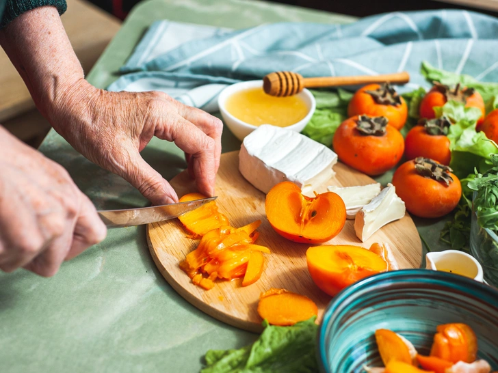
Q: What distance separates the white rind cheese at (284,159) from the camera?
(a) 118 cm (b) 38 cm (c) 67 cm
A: (c)
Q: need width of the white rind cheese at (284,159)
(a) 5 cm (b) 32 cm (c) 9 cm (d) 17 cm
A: (c)
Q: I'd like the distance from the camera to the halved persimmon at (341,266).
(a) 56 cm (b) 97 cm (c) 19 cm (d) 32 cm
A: (a)
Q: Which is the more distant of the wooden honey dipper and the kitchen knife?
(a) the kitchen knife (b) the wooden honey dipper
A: (b)
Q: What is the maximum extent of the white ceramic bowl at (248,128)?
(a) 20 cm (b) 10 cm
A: (b)
